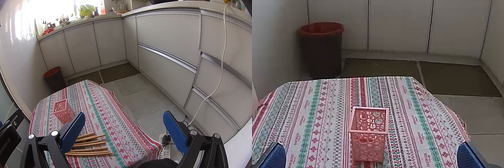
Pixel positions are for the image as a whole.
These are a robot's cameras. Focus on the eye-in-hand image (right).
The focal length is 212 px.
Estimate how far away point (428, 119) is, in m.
0.575
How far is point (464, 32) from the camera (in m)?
1.285
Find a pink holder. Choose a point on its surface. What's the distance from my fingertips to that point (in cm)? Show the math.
Where the fingertips would meet: pixel (372, 141), depth ≈ 13.1 cm
Pink holder: pixel (368, 135), depth ≈ 40.0 cm
Forward = object depth − fingertip depth = 40.0 − 13.1 = 26.9 cm
Right of the fingertips ≈ -0.7 cm
Down from the fingertips ≈ 5.9 cm
Straight-line distance = √(forward² + right² + down²) = √(26.9² + (-0.7)² + 5.9²) = 27.5 cm
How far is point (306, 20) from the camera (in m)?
1.277
